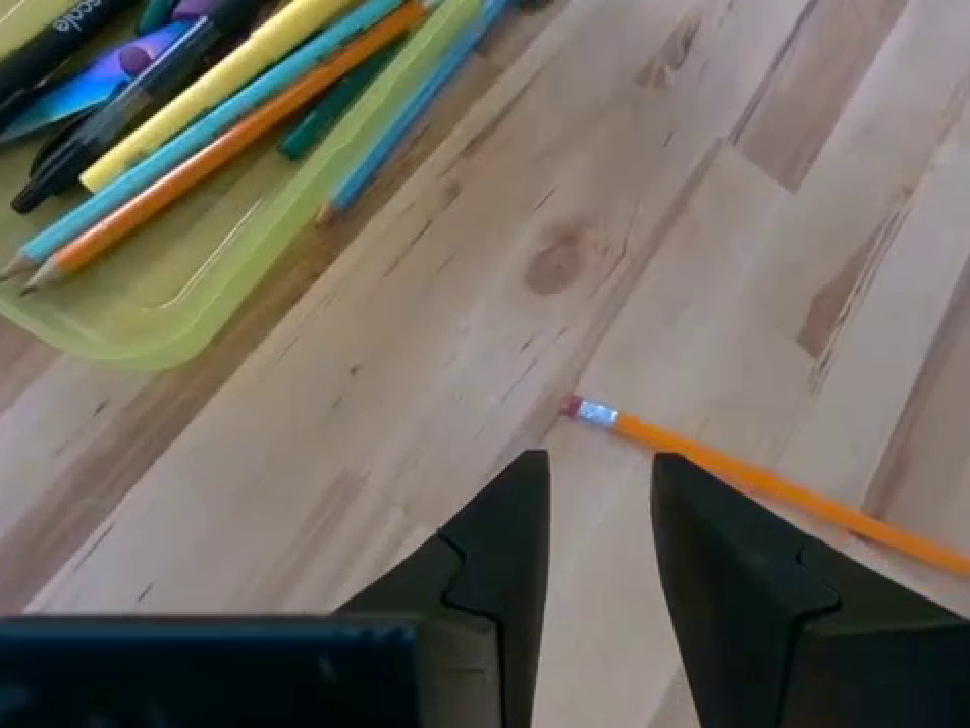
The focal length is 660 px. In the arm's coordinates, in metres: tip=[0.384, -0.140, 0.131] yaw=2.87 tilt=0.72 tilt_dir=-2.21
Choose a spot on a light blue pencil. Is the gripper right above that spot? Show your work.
Light blue pencil: at (322, 47)
Going straight down, the gripper lands at: (472, 539)
Error right in the image ≈ -0.066 m
Error up in the image ≈ 0.169 m
Image right, in the arm's axes = (cos(yaw), sin(yaw)) = (cos(2.87), sin(2.87)) = (-0.963, 0.268)
Image up, in the arm's axes = (-sin(yaw), cos(yaw)) = (-0.268, -0.963)
Move = error right × image right + error up × image up = -0.066 × (-0.963, 0.268) + 0.169 × (-0.268, -0.963) = (0.018, -0.180) m
New position = tip + move = (0.384, -0.140) + (0.018, -0.180) = (0.402, -0.320) m
Length of the move = √(0.018² + (-0.180)²) = 0.181 m
Lined up (within 0.02 m)? 0.181 ≥ 0.02, so no
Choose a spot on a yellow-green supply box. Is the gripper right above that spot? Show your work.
Yellow-green supply box: at (135, 315)
Going straight down, the gripper lands at: (472, 539)
Error right in the image ≈ -0.115 m
Error up in the image ≈ 0.069 m
Image right, in the arm's axes = (cos(yaw), sin(yaw)) = (cos(2.87), sin(2.87)) = (-0.963, 0.268)
Image up, in the arm's axes = (-sin(yaw), cos(yaw)) = (-0.268, -0.963)
Move = error right × image right + error up × image up = -0.115 × (-0.963, 0.268) + 0.069 × (-0.268, -0.963) = (0.092, -0.097) m
New position = tip + move = (0.384, -0.140) + (0.092, -0.097) = (0.476, -0.237) m
Length of the move = √(0.092² + (-0.097)²) = 0.134 m
Lined up (within 0.02 m)? 0.134 ≥ 0.02, so no
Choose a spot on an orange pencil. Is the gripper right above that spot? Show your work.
Orange pencil: at (630, 429)
Going straight down, the gripper lands at: (472, 539)
Error right in the image ≈ 0.056 m
Error up in the image ≈ 0.041 m
Image right, in the arm's axes = (cos(yaw), sin(yaw)) = (cos(2.87), sin(2.87)) = (-0.963, 0.268)
Image up, in the arm's axes = (-sin(yaw), cos(yaw)) = (-0.268, -0.963)
Move = error right × image right + error up × image up = 0.056 × (-0.963, 0.268) + 0.041 × (-0.268, -0.963) = (-0.065, -0.024) m
New position = tip + move = (0.384, -0.140) + (-0.065, -0.024) = (0.319, -0.164) m
Length of the move = √((-0.065)² + (-0.024)²) = 0.069 m
Lined up (within 0.02 m)? 0.069 ≥ 0.02, so no
